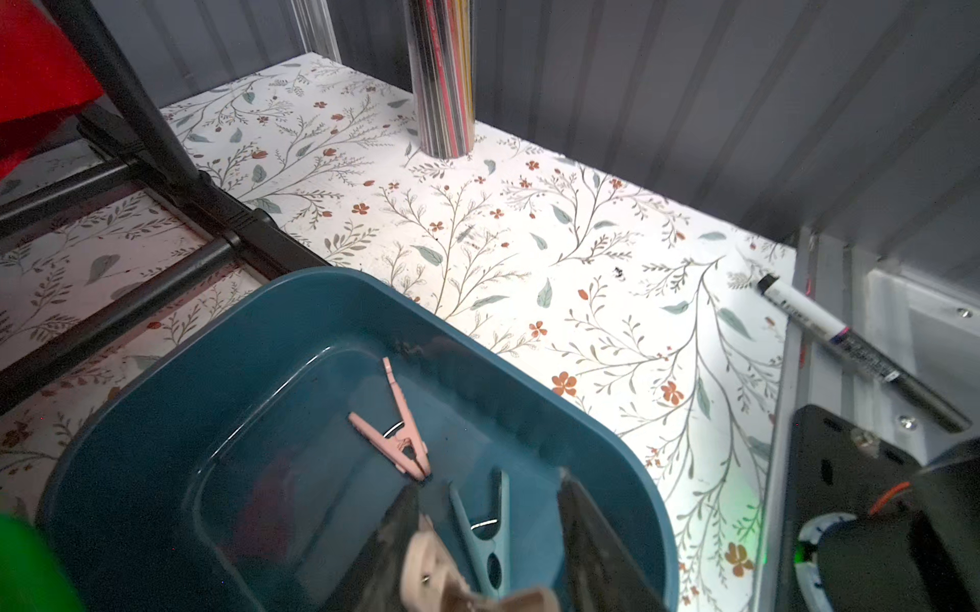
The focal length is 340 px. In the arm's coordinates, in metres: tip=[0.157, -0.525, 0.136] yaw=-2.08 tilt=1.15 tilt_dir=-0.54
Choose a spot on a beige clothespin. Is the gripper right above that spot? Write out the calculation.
Beige clothespin: pixel (423, 561)
Spot straight below the gripper: (478, 546)
Error right in the image ≈ -0.016 m
Error up in the image ≈ -0.014 m
Image right, in the arm's axes = (cos(yaw), sin(yaw)) = (cos(-2.08), sin(-2.08)) = (-0.487, -0.873)
Image up, in the arm's axes = (-sin(yaw), cos(yaw)) = (0.873, -0.487)
Move = error right × image right + error up × image up = -0.016 × (-0.487, -0.873) + (-0.014) × (0.873, -0.487) = (-0.004, 0.021) m
Target = tip + move = (0.157, -0.525) + (-0.004, 0.021) = (0.153, -0.504) m
Length of the move = √((-0.004)² + 0.021²) = 0.021 m
Lined up (within 0.02 m)? 0.021 ≥ 0.02, so no
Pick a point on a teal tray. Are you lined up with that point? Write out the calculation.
Teal tray: pixel (531, 386)
Spot straight below the gripper: (478, 546)
Error right in the image ≈ 0.024 m
Error up in the image ≈ 0.059 m
Image right, in the arm's axes = (cos(yaw), sin(yaw)) = (cos(-2.08), sin(-2.08)) = (-0.487, -0.873)
Image up, in the arm's axes = (-sin(yaw), cos(yaw)) = (0.873, -0.487)
Move = error right × image right + error up × image up = 0.024 × (-0.487, -0.873) + 0.059 × (0.873, -0.487) = (0.040, -0.050) m
Target = tip + move = (0.157, -0.525) + (0.040, -0.050) = (0.197, -0.575) m
Length of the move = √(0.040² + (-0.050)²) = 0.064 m
Lined up (within 0.02 m)? 0.064 ≥ 0.02, so no
